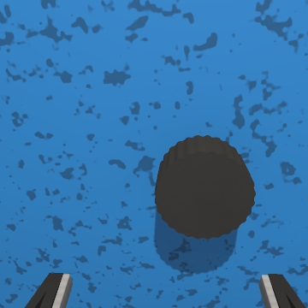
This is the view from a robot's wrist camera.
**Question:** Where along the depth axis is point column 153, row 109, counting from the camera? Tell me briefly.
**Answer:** About 143 millimetres.

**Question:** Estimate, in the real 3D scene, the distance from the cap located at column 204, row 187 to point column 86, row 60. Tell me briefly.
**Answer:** Roughly 82 millimetres in a straight line.

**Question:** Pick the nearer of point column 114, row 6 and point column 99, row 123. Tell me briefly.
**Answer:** Point column 114, row 6.

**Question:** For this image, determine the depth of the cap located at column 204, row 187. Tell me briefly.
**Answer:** Roughly 131 millimetres.

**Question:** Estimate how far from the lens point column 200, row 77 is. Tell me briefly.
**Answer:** 135 millimetres from the camera.

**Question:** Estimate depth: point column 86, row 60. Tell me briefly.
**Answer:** Around 138 millimetres.

